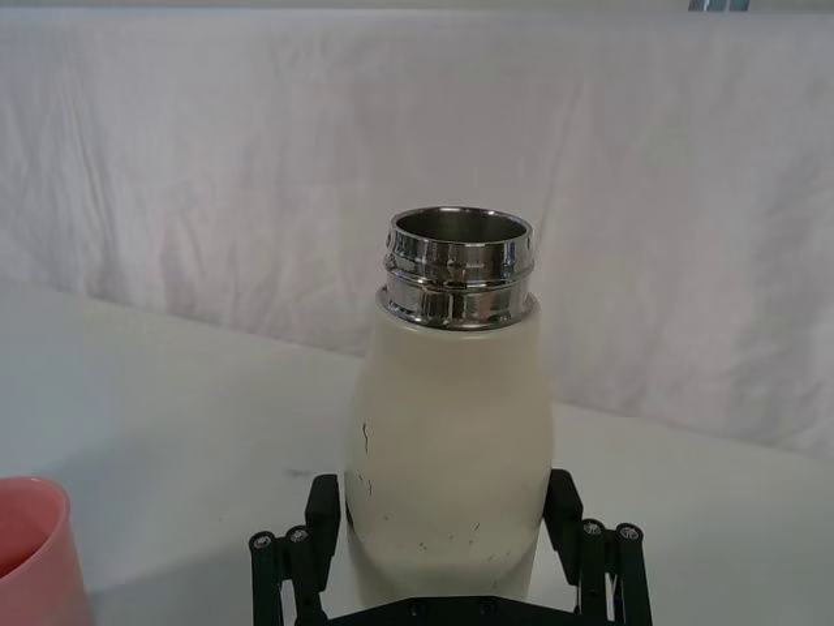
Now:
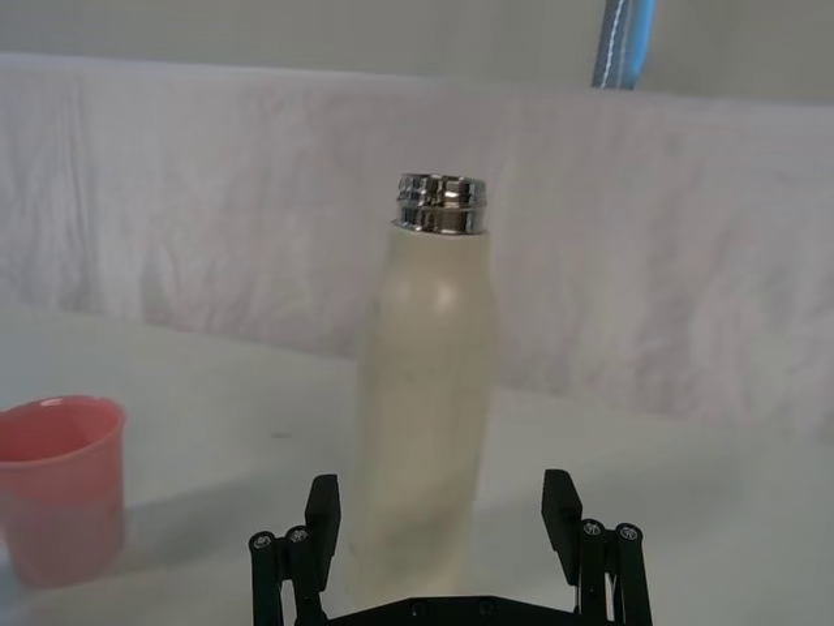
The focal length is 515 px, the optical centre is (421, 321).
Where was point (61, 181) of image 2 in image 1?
[72, 153]
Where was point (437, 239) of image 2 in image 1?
[450, 339]
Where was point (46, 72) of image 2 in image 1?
[40, 27]
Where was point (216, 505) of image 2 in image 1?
[205, 583]
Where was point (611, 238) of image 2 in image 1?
[713, 218]
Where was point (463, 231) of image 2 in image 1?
[493, 322]
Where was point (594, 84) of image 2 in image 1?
[694, 7]
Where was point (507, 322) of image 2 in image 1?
[571, 319]
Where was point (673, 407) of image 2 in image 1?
[778, 427]
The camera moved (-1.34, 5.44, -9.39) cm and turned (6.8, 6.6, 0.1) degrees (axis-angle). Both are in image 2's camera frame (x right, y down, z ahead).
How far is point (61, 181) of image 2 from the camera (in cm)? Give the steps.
In image 1: (72, 153)
Lens distortion: small
With the camera's turn undone = (72, 153) rotated by (-6.8, -6.6, -0.1) degrees = (-9, 207)
Shift in x = -9 - 61 = -70 px
Pixels from centre = -9 - 421 = -430 px
Depth = (focal length * move right - pixels from centre * move ahead) / shift = (515 * (-1.34) - (-430) * (-9.39)) / (-70) = (-690.1 - 4037.7) / (-70) = -4727.8 / (-70) = 67.5 cm
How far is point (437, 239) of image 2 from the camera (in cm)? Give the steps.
In image 1: (450, 339)
Lens distortion: small
With the camera's turn undone = (450, 339) rotated by (-6.8, -6.6, -0.1) degrees = (391, 401)
Shift in y = 401 - 239 = 162 px
Pixels from centre = 401 - 321 = 80 px
Depth = (focal length * move down - pixels from centre * move ahead) / shift = (515 * 5.44 - 80 * (-9.39)) / 162 = (2801.6 - (-751.2)) / 162 = 3552.8 / 162 = 21.9 cm
